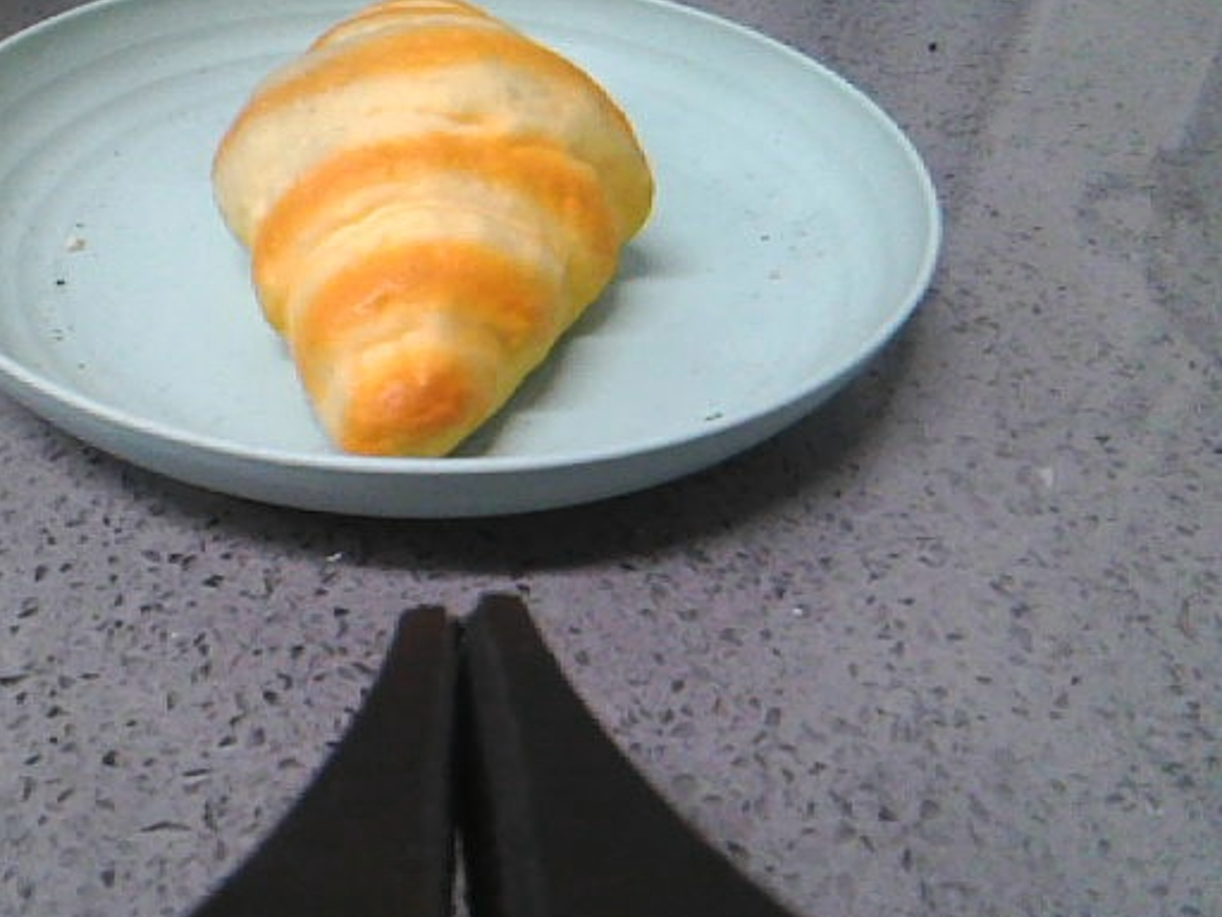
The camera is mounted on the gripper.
Input: Panning which way, left or right, would bring the plate near (58, 232) through the centre of the view before it exits?
Output: Left.
Input: Should a planner that only sees the left half of the picture be able to grasp the plate near (58, 232)?
Output: Yes.
